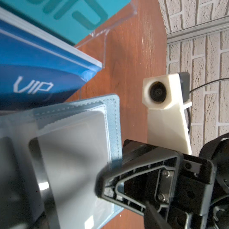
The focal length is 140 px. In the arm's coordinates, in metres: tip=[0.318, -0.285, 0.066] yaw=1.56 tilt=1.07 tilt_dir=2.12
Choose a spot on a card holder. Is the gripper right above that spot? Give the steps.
Card holder: pixel (113, 120)
Where the gripper would land: (85, 208)
Offset right in the image ≈ 0.013 m
Offset up in the image ≈ 0.057 m
Image right, in the arm's axes = (cos(yaw), sin(yaw)) = (cos(1.56), sin(1.56)) = (0.011, 1.000)
Image up, in the arm's axes = (-sin(yaw), cos(yaw)) = (-1.000, 0.011)
Move = offset right × image right + offset up × image up = 0.013 × (0.011, 1.000) + 0.057 × (-1.000, 0.011) = (-0.057, 0.014) m
Target = tip + move = (0.318, -0.285) + (-0.057, 0.014) = (0.261, -0.271) m
Distance to move = √((-0.057)² + 0.014²) = 0.059 m
Lined up (within 0.02 m)? 0.059 ≥ 0.02, so no
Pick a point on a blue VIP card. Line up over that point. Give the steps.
Blue VIP card: pixel (31, 85)
Where the gripper would land: (85, 208)
Offset right in the image ≈ -0.035 m
Offset up in the image ≈ 0.072 m
Image right, in the arm's axes = (cos(yaw), sin(yaw)) = (cos(1.56), sin(1.56)) = (0.011, 1.000)
Image up, in the arm's axes = (-sin(yaw), cos(yaw)) = (-1.000, 0.011)
Move = offset right × image right + offset up × image up = -0.035 × (0.011, 1.000) + 0.072 × (-1.000, 0.011) = (-0.072, -0.034) m
Target = tip + move = (0.318, -0.285) + (-0.072, -0.034) = (0.246, -0.319) m
Distance to move = √((-0.072)² + (-0.034)²) = 0.080 m
Lined up already (within 0.02 m)? 0.080 ≥ 0.02, so no
